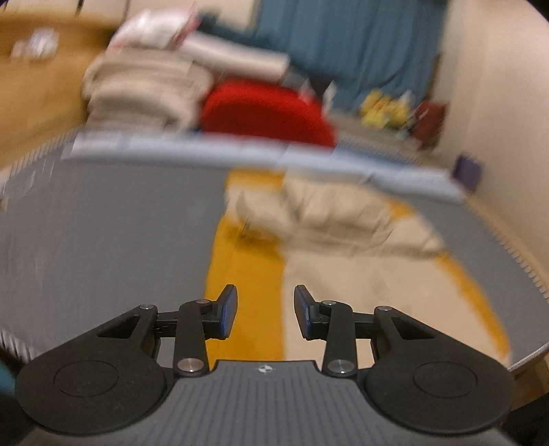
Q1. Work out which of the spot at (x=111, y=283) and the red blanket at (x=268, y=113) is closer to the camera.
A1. The spot at (x=111, y=283).

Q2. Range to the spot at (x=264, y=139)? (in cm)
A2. 106.7 cm.

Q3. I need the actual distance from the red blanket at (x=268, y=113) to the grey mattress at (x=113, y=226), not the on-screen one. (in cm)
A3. 76.2 cm.

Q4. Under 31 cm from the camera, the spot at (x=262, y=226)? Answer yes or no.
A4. No.

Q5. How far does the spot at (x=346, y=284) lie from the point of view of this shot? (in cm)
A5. 45.9 cm.

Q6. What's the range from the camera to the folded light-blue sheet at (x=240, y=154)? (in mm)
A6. 915 mm.

